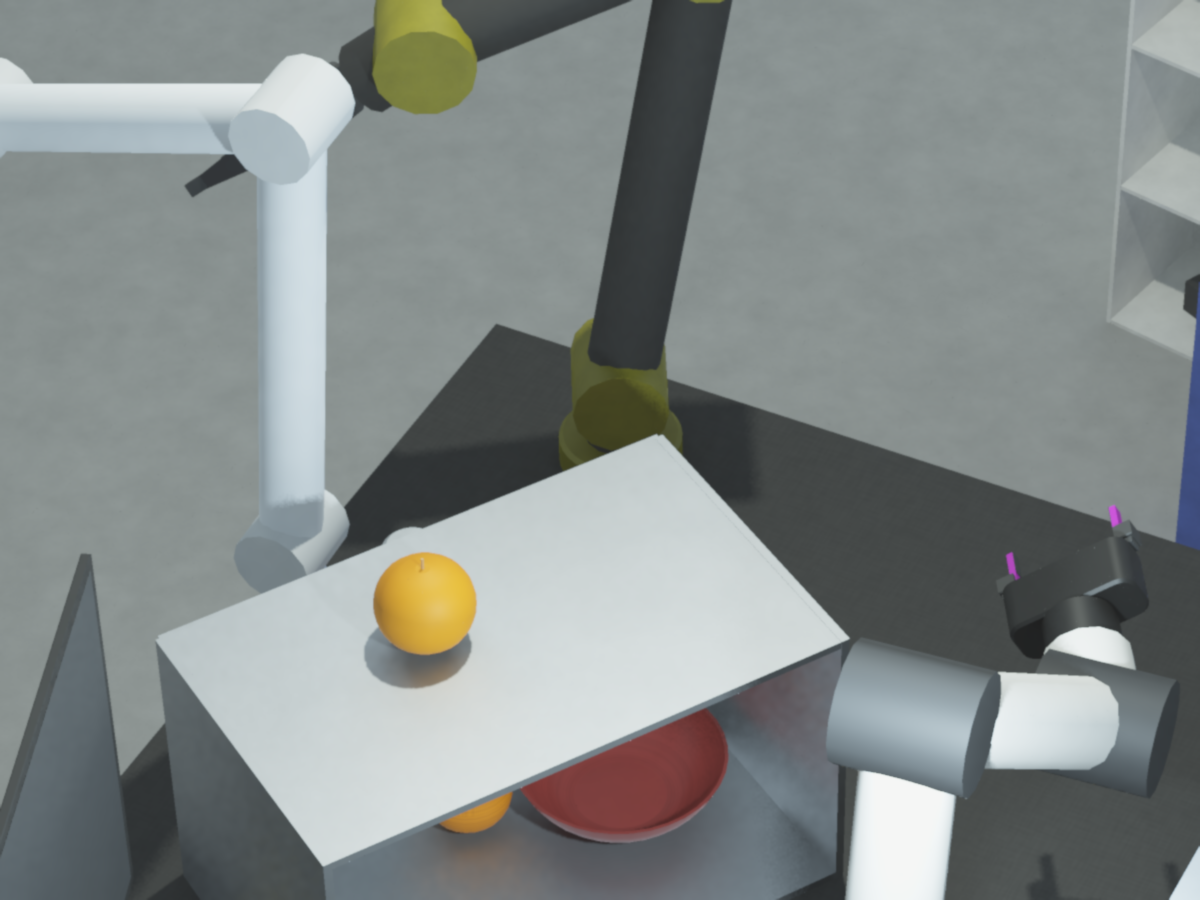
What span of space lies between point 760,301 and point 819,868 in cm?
182.3

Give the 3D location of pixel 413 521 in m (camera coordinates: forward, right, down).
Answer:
(4.025, -0.173, 0.066)

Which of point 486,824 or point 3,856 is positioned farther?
point 486,824

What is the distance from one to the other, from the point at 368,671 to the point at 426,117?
2.32 meters

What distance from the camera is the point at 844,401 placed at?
5273 millimetres

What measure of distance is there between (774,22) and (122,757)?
157.5 centimetres

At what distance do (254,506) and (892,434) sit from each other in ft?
2.53

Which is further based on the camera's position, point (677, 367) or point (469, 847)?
point (677, 367)

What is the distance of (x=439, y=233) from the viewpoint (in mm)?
5532

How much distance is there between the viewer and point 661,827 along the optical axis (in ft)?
11.96

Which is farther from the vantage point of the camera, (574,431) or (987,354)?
(987,354)

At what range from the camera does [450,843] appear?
3707 mm

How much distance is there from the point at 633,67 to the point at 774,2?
0.24 m

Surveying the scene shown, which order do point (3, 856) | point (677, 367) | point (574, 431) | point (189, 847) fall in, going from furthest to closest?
point (677, 367) > point (574, 431) > point (189, 847) > point (3, 856)

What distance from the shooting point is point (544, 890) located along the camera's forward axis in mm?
3664

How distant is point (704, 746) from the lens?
3744mm

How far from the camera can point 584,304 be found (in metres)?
5.42

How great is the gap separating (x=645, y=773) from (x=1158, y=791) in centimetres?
44.4

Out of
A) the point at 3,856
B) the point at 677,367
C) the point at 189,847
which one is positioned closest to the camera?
the point at 3,856

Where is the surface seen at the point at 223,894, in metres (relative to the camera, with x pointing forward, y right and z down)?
(3.603, -0.313, 0.369)

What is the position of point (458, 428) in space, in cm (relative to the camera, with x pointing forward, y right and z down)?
(412.2, -13.5, -2.0)

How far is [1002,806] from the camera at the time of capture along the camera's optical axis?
3738 millimetres

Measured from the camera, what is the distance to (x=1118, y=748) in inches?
131.58
